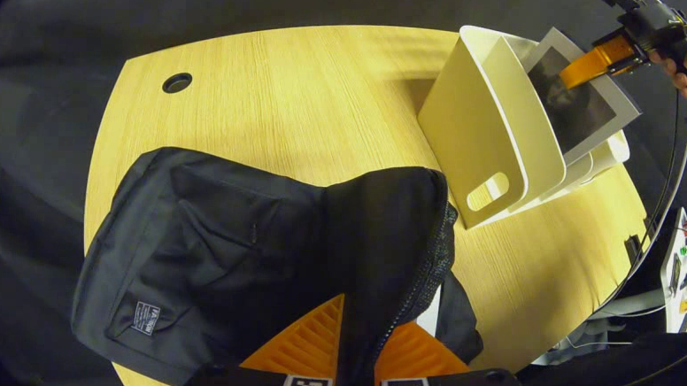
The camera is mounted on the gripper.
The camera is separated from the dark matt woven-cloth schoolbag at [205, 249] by 27.2cm.
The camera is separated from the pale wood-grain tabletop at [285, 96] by 42.9cm.
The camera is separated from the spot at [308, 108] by 42.5cm.
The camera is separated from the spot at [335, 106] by 43.4cm.
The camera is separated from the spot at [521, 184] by 26.0cm.
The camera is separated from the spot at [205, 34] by 44.4cm.
